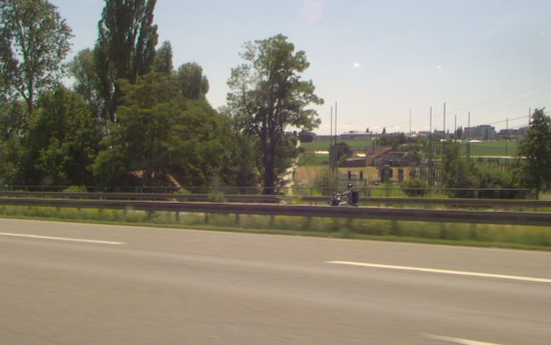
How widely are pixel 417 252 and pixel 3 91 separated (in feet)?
229

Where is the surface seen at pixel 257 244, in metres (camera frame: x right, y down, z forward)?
(-0.43, 1.69, 13.65)

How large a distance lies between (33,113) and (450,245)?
68.7 m

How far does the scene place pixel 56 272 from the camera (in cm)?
940

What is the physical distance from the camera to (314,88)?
63447 millimetres

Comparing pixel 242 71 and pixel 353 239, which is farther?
pixel 242 71

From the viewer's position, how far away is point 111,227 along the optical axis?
61.5 ft

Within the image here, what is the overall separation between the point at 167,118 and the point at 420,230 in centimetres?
4056

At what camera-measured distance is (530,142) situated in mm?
78286

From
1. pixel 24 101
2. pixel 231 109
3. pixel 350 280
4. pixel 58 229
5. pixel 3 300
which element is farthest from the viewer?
pixel 24 101

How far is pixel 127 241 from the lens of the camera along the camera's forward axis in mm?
14453

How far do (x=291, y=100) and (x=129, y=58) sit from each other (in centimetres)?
2969

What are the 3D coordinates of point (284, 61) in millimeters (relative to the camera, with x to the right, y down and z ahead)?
(897, -10613, 55707)

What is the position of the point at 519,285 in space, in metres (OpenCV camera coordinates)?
(3.61, 1.61, 8.10)

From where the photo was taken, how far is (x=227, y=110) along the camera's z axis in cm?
5938

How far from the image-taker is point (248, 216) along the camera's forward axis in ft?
60.1

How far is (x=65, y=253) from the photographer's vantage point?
12.0 metres

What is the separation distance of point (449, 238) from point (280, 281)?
6.65 m

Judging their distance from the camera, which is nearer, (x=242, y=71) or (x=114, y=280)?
(x=114, y=280)

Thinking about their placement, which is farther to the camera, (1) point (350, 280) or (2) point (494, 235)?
(2) point (494, 235)

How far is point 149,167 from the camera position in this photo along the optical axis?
46778mm

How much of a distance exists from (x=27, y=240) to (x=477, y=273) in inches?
445

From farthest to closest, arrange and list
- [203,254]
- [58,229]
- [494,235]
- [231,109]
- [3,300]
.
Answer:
[231,109], [58,229], [494,235], [203,254], [3,300]
